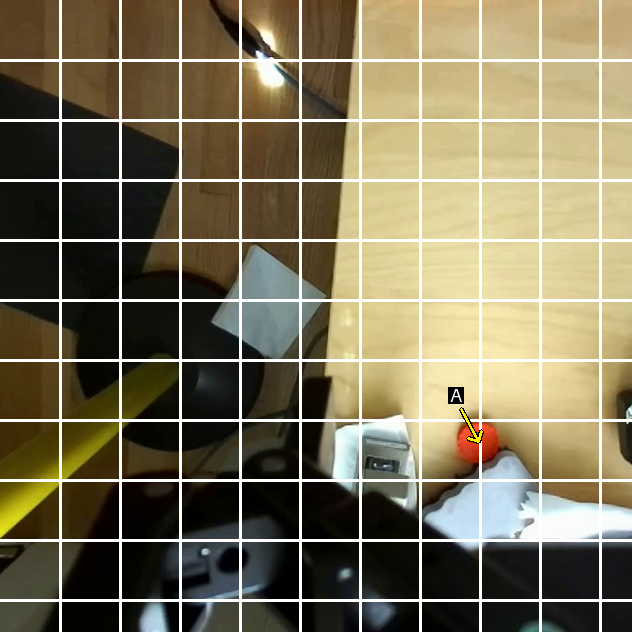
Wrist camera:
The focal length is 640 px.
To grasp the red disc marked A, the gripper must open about 3 centimetres.
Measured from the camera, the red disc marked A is 49 centimetres away.
